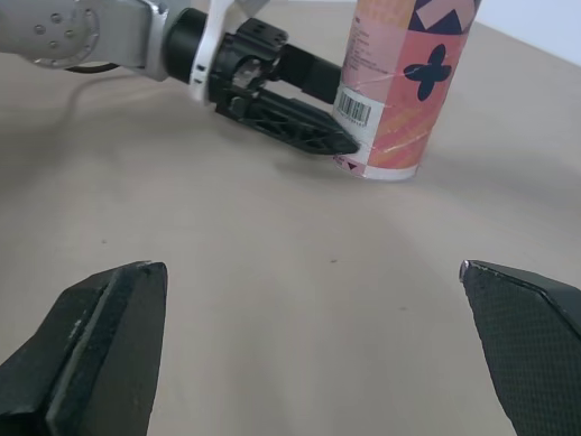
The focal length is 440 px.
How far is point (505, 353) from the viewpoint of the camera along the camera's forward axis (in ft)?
0.279

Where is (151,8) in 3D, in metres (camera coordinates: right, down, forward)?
(-0.089, -0.134, 0.279)

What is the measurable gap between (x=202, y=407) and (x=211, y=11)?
227 mm

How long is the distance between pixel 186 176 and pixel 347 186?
10.1 centimetres

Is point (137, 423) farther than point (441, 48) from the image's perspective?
No

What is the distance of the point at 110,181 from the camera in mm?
251

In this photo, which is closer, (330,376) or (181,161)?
(330,376)

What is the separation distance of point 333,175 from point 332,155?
2.6 cm

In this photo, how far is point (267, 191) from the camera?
26.6cm

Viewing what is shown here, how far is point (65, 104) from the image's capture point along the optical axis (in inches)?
12.37

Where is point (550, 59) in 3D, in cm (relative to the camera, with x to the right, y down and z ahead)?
(34.3, -20.9, 59.6)

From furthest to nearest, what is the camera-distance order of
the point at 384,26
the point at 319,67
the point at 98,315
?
the point at 319,67 > the point at 384,26 > the point at 98,315

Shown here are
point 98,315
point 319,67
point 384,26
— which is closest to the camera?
point 98,315

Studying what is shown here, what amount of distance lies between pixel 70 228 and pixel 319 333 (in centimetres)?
13.5

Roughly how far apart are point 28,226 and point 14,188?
0.035 m

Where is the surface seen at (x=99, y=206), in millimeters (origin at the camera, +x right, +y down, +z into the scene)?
(-103, -6, 232)

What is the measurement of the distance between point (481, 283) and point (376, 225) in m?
0.162

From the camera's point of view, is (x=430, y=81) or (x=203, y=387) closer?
(x=203, y=387)

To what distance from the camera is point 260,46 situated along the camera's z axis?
286 mm

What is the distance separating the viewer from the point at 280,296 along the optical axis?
0.657 feet

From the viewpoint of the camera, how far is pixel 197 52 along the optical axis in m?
0.282

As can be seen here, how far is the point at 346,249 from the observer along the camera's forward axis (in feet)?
0.772

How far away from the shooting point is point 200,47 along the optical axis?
27.9 cm
